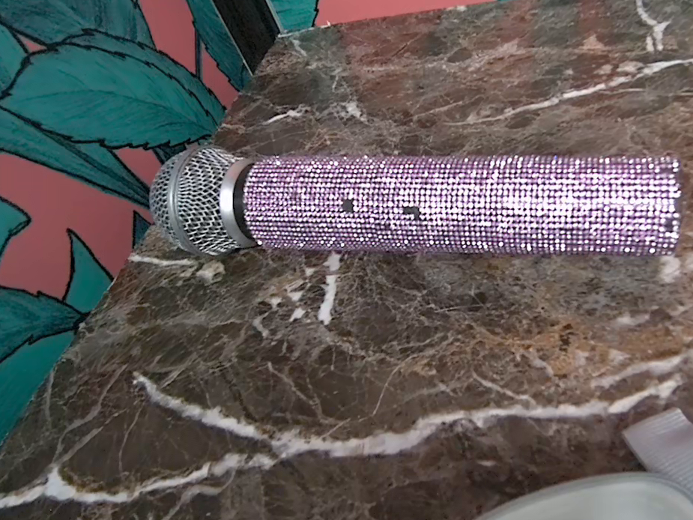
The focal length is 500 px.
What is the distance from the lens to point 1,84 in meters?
0.310

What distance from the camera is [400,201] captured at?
0.209 m

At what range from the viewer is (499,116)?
278 millimetres

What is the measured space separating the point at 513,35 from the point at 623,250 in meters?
0.203

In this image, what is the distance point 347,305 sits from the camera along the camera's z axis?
0.764 ft

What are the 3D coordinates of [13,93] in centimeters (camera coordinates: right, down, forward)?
(-16.8, -8.2, 31.6)

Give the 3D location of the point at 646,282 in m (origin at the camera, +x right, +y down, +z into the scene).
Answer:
(0.119, 0.008, 0.179)

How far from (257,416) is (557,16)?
0.971ft

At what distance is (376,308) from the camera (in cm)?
22.5

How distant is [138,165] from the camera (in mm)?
385

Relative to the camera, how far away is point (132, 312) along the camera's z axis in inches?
11.18

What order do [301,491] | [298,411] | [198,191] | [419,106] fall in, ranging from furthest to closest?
1. [419,106]
2. [198,191]
3. [298,411]
4. [301,491]

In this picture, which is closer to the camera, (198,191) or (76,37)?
(198,191)

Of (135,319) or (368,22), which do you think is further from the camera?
(368,22)

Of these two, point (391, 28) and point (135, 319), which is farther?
point (391, 28)

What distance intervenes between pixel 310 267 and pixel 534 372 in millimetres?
122

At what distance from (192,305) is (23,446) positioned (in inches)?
3.28

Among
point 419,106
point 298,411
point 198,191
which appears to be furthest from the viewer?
point 419,106

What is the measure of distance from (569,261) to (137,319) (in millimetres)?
210

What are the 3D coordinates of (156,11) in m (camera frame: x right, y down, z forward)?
(-0.127, -0.164, 0.400)

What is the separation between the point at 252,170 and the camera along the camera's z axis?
243 mm

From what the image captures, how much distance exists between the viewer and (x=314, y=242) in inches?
9.22

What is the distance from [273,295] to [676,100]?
0.740 feet
